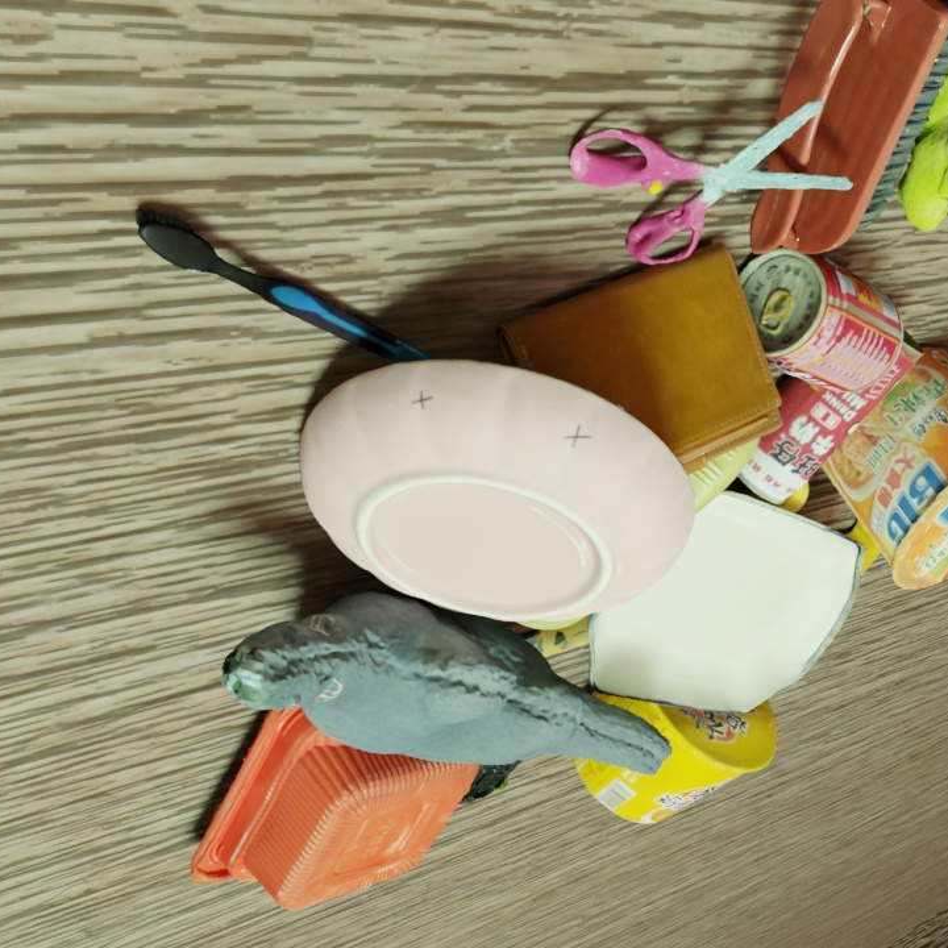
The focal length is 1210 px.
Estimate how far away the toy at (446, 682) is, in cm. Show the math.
Edge pixels: (239, 642), (665, 761)
Real span ≈ 24.7 cm
Apparent span = √((665 − 239)² + (761 − 642)²) = 442 px
Depth = focal length × real span / apparent span = 1210 × 24.7 / 442 = 67.6 cm
